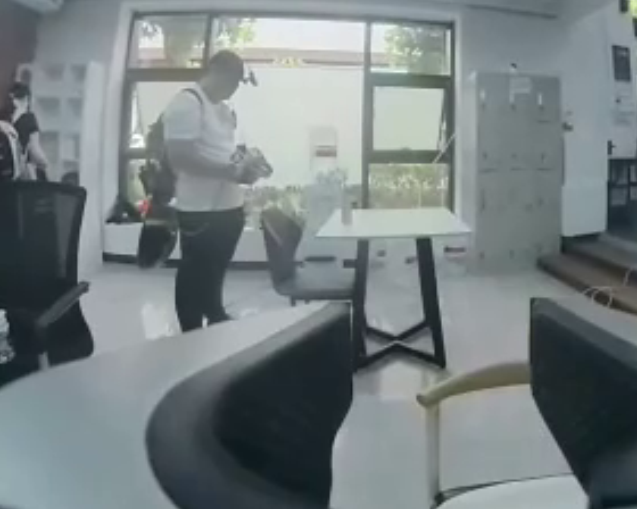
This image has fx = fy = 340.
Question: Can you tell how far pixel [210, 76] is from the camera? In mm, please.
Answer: 2085 mm, roughly.

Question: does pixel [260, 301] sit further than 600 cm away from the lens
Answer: no

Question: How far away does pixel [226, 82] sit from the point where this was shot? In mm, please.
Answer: It's about 2100 mm away.

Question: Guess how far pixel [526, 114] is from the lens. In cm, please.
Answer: Around 304.0 cm.

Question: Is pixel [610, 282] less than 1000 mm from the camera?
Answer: no

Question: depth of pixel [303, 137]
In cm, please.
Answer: Looks like 418.2 cm.

